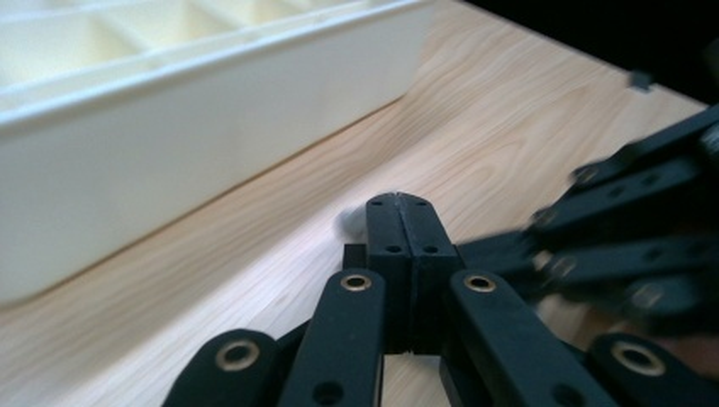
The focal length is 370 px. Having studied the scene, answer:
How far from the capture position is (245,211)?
18.6 centimetres

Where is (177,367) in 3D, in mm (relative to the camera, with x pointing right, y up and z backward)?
(-66, -59, -133)

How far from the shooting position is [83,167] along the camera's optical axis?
12.1 centimetres

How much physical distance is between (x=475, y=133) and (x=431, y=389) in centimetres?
18.6

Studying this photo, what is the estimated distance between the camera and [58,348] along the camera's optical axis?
0.13 m

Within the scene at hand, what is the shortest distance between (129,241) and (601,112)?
0.36 metres

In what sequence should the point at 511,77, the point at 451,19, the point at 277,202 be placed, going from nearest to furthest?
1. the point at 277,202
2. the point at 511,77
3. the point at 451,19

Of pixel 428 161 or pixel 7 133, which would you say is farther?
pixel 428 161

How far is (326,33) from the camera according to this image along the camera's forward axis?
0.17 meters

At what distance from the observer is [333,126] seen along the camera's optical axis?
22.7 centimetres

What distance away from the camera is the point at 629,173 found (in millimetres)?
126

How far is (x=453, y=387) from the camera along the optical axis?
6.7 cm

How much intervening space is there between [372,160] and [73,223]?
0.15 meters

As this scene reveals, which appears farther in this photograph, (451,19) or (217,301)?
(451,19)

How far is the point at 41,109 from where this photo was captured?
0.333 ft

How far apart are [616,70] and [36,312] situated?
51.1 centimetres

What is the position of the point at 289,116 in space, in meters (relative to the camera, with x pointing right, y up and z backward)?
(-0.036, 0.045, -0.188)

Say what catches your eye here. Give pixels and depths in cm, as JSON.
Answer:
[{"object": "sock", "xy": [350, 223], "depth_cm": 17.8}]
